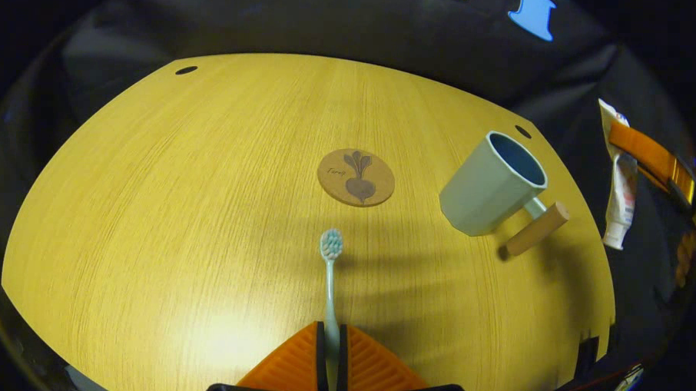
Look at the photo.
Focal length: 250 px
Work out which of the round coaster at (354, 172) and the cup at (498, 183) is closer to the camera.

The cup

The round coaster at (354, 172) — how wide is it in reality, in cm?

8 cm

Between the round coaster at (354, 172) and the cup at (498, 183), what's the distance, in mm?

141 mm

